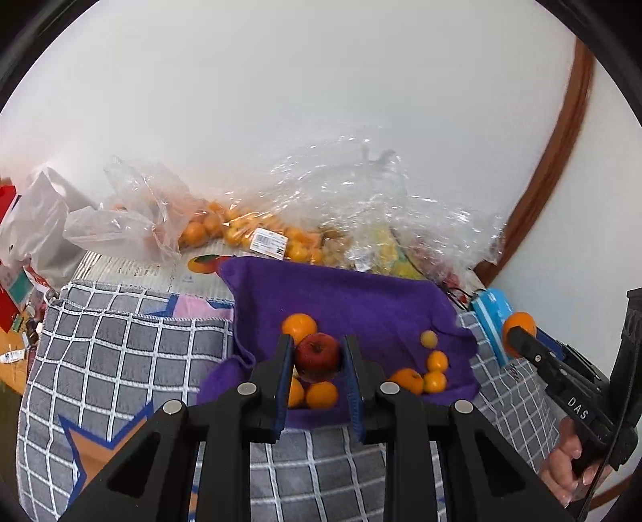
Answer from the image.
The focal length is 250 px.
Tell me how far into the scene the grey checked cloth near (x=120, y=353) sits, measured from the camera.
Approximately 20.3 cm.
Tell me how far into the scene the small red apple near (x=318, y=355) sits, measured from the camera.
Approximately 10.9 cm.
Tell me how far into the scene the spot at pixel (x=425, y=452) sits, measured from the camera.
Approximately 4.8 cm.
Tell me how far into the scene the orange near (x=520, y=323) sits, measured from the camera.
Approximately 15.6 cm.
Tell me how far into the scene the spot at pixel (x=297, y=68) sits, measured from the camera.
Approximately 27.0 cm.
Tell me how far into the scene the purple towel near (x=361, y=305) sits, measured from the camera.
Approximately 37.3 cm.
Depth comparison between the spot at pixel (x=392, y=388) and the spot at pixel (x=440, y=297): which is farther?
The spot at pixel (x=440, y=297).
